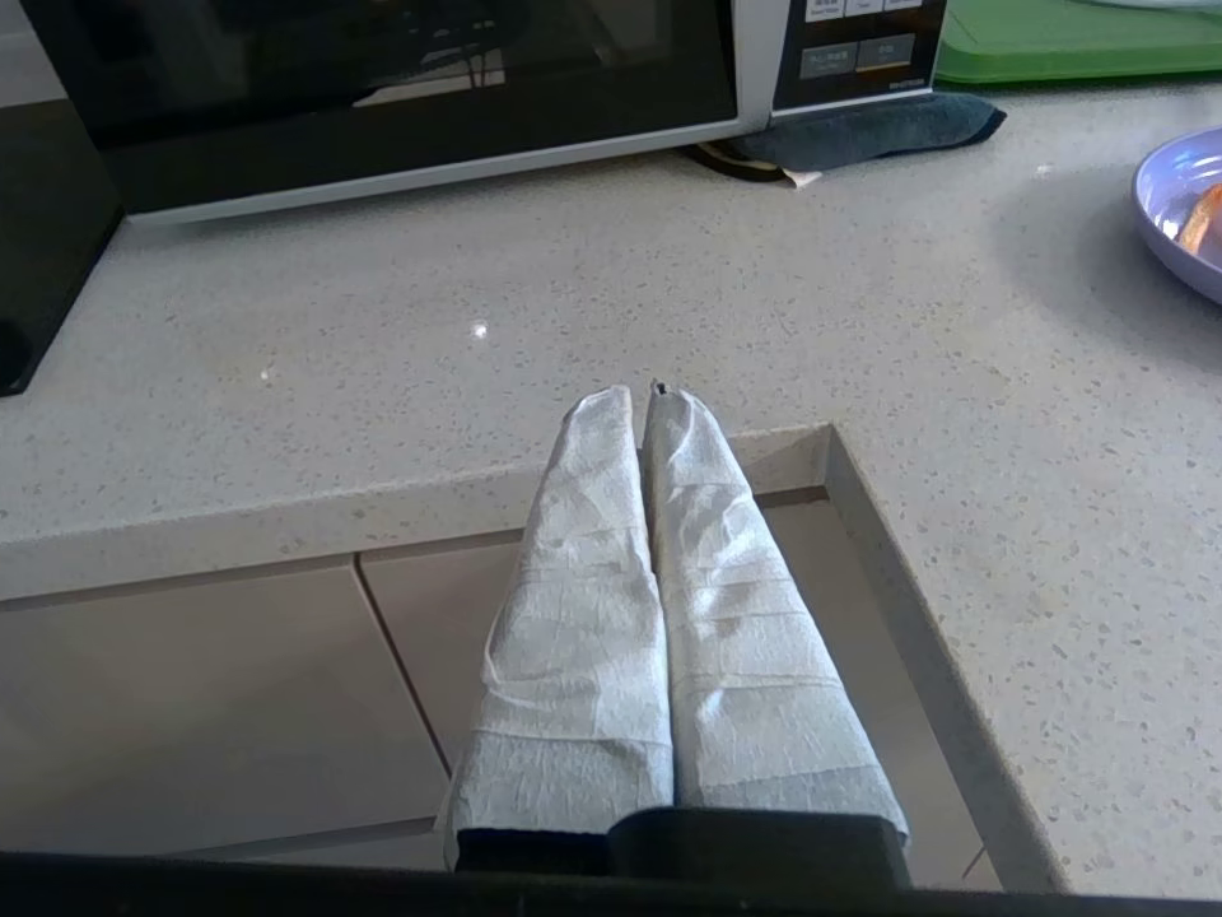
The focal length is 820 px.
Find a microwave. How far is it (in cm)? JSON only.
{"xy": [260, 103], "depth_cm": 44.0}
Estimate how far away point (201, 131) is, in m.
0.45
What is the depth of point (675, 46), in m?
0.45
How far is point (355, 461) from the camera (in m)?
0.36
